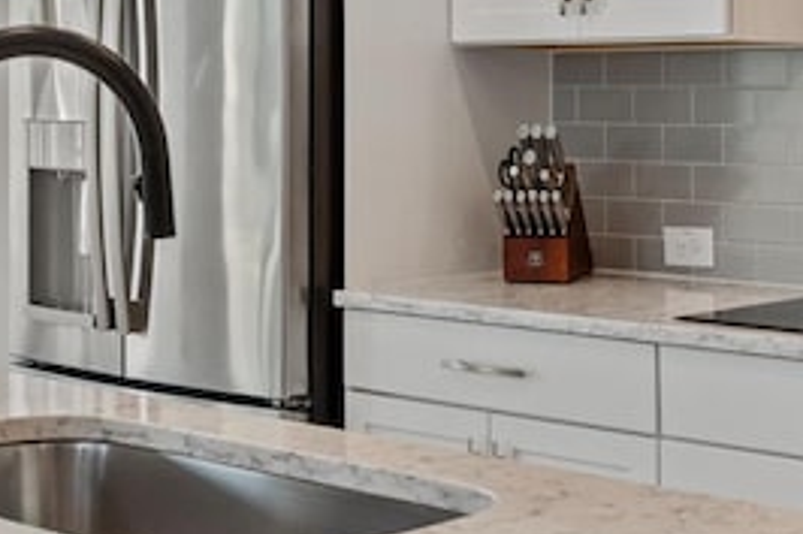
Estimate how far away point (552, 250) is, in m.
3.70
